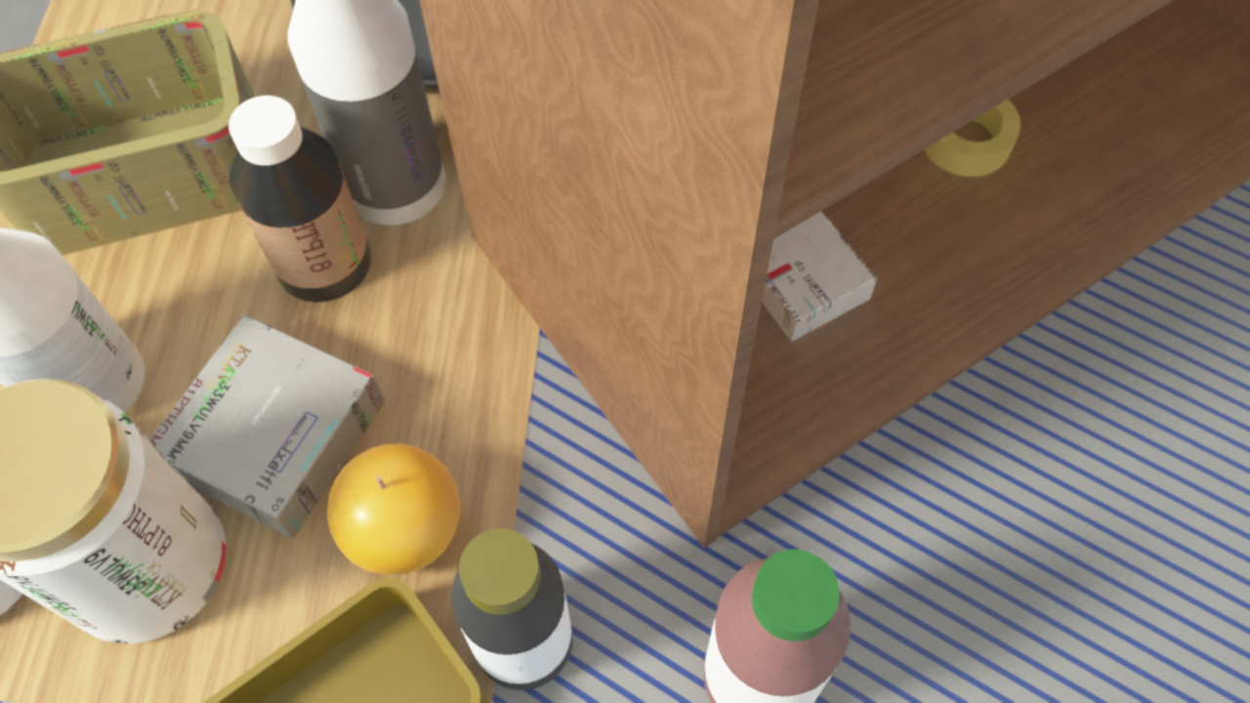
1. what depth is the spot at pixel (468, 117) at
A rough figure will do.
Roughly 517 millimeters from the viewpoint.
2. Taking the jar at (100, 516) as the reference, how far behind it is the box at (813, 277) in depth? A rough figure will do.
Roughly 155 millimeters farther from the camera.
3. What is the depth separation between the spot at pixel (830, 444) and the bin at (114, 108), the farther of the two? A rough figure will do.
Depth difference is 96 millimeters.
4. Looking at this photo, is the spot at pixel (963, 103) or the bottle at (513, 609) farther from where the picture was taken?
Farther: the bottle at (513, 609)
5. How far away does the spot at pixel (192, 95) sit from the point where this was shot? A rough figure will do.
Close to 679 millimeters.
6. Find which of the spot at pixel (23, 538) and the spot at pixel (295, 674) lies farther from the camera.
Looks like the spot at pixel (295, 674).
